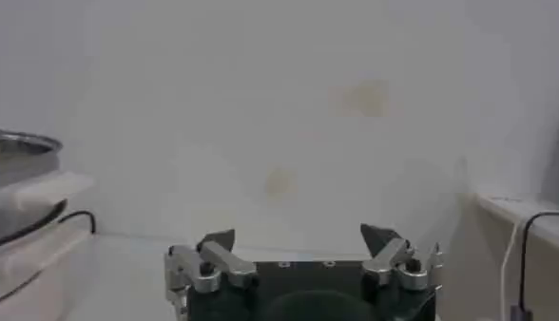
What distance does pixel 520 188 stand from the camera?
603mm

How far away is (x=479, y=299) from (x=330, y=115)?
51.4 centimetres

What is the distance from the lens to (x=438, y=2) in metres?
0.536

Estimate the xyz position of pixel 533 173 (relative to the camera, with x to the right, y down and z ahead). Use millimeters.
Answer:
(503, 25, 597)

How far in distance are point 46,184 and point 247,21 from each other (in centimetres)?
40.4

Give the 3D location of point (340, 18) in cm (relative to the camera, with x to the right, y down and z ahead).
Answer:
(10.9, -25.1, 54.4)

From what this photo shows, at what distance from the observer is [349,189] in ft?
1.986

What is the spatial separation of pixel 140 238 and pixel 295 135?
0.370m

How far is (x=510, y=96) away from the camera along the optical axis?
1.860 ft

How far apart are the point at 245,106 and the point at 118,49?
25.2 centimetres

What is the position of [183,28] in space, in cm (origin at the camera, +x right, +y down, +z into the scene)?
(-17.1, -23.5, 55.3)

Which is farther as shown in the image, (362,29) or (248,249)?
(248,249)

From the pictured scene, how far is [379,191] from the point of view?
60.5cm

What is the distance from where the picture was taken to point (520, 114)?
1.882 feet

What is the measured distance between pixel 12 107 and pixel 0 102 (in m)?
0.024

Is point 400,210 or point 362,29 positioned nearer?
point 362,29

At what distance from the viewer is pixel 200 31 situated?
553 mm

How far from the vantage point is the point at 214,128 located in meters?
0.585

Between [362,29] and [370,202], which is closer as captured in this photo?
[362,29]

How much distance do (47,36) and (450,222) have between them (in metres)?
0.843

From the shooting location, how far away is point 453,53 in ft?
1.811
